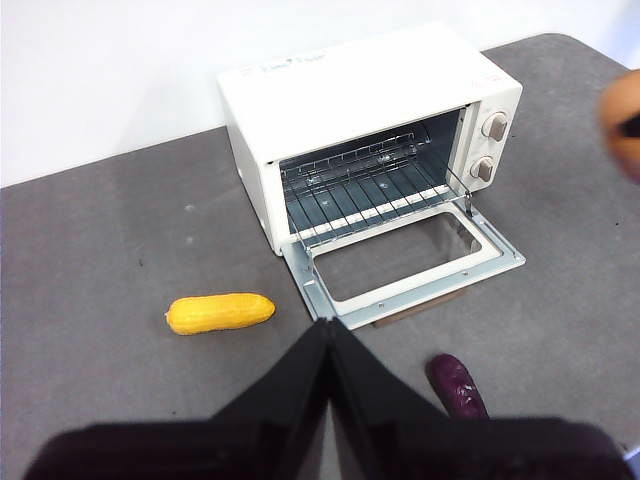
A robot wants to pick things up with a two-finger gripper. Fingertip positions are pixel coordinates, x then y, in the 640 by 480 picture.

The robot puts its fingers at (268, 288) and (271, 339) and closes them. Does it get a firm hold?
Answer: No

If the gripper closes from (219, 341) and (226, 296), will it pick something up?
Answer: Yes

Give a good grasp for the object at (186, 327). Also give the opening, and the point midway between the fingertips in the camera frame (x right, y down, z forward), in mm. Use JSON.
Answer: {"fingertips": [[222, 345], [224, 292]], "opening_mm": 81, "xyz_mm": [-138, 102, 603]}

